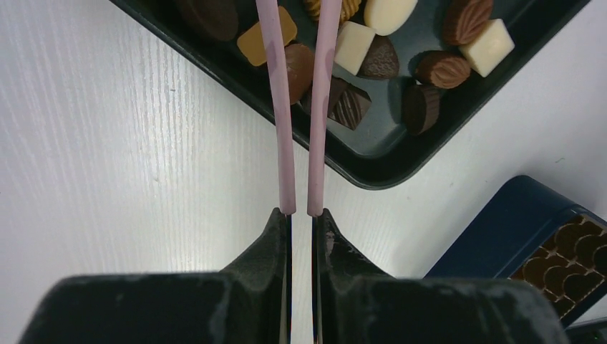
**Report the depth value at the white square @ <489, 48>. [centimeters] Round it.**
That's 20 centimeters.

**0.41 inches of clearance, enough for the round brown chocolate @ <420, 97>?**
No.

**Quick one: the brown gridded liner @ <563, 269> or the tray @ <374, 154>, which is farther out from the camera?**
That's the brown gridded liner.

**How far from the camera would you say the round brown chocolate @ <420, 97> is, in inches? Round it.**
Close to 8 inches.

